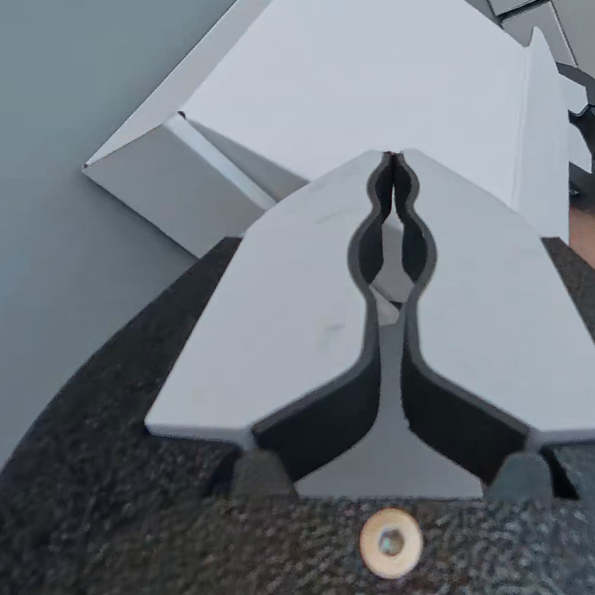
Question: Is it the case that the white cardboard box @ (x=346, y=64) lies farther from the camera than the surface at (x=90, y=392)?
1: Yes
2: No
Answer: 1

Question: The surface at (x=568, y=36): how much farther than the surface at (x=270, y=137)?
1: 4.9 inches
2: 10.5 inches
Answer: 2

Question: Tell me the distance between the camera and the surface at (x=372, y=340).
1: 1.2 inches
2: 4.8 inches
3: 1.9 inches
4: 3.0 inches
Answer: 4

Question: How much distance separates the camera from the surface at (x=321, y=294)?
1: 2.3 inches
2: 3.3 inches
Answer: 2

